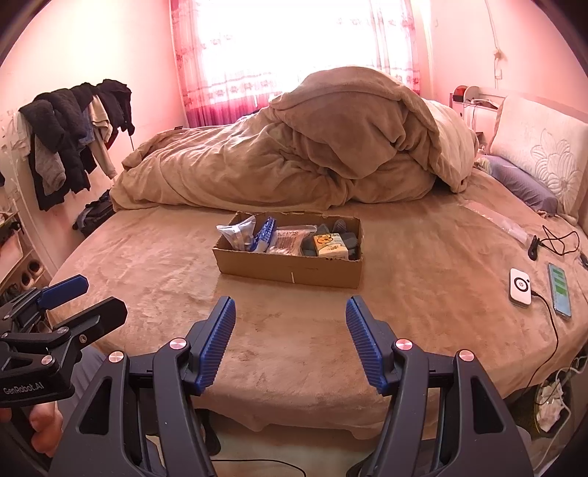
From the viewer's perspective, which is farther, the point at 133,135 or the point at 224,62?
the point at 224,62

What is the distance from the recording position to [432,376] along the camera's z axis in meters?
0.06

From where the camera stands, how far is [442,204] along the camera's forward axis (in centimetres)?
57.4

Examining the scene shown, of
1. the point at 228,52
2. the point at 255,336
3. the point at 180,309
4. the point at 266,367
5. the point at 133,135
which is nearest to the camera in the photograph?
the point at 266,367

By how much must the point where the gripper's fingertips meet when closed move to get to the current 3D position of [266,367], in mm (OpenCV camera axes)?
(-35, 139, 148)

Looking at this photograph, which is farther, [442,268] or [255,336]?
[442,268]

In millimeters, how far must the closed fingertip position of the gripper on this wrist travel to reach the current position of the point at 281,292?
251

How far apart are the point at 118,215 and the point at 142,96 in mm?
2048

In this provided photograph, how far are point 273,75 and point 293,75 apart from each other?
0.25 metres

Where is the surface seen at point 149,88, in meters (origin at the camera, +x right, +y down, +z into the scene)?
(-1.651, -1.778, 1.807)

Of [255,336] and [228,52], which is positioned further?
[228,52]

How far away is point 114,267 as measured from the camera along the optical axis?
1.495 ft

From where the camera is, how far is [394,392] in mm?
64

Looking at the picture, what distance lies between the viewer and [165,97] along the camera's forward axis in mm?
2136

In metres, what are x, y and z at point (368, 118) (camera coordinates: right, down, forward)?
(0.159, -0.251, 0.396)

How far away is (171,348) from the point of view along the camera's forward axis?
0.242ft

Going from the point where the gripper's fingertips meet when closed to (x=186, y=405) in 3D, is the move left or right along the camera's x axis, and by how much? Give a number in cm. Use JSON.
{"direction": "left", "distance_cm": 3.4}

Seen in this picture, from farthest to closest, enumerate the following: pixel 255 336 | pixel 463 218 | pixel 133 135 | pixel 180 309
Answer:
pixel 133 135
pixel 463 218
pixel 180 309
pixel 255 336

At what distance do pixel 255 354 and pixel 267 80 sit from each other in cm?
288.3

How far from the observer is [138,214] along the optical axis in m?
0.71

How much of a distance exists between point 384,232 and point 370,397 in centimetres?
35.3

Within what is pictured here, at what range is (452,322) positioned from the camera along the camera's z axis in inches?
10.73

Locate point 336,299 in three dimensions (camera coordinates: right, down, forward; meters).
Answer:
(0.074, 0.094, 0.350)

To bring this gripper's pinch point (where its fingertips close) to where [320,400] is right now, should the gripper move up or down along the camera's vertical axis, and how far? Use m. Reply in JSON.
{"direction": "down", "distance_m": 0.171}

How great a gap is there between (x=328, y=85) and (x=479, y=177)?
2.914 feet

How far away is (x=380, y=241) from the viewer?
0.46 m

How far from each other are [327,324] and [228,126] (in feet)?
2.89
